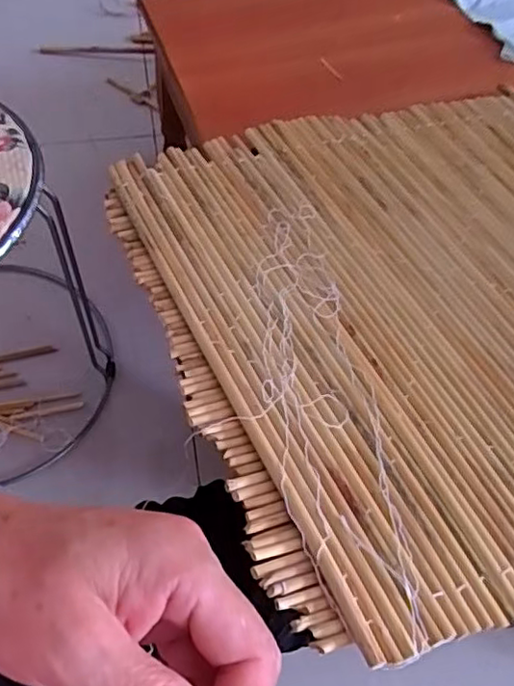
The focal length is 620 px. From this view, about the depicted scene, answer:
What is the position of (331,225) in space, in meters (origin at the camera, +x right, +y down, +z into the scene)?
(0.064, -0.100, 0.567)

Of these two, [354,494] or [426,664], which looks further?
[426,664]

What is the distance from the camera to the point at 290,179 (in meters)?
0.60

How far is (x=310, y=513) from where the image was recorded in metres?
0.36

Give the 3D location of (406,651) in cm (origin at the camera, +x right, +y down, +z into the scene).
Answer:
(8.0, 16.5, 32.1)

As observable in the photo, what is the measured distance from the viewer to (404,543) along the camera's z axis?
14.32 inches

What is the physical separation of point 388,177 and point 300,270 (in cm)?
17.4

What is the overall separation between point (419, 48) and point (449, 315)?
470 millimetres

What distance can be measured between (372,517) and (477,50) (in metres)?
0.69

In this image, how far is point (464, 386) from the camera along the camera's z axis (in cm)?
46.4

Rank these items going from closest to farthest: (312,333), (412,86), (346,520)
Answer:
(346,520)
(312,333)
(412,86)

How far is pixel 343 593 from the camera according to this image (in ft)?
1.10

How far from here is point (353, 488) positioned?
0.38m

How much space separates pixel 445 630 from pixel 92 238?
2.676 feet

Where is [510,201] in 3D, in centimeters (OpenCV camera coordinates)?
(23.6, -12.9, 63.0)

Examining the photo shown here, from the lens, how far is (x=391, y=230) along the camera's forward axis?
22.64 inches

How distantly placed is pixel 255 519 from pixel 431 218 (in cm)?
35.2

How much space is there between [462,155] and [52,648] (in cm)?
63.1

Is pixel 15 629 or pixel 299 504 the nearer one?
pixel 15 629

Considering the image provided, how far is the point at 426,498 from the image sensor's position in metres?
0.39

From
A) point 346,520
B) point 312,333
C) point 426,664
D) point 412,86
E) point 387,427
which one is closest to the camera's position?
point 346,520

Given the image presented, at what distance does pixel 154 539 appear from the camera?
0.18 meters

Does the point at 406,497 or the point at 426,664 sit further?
the point at 426,664
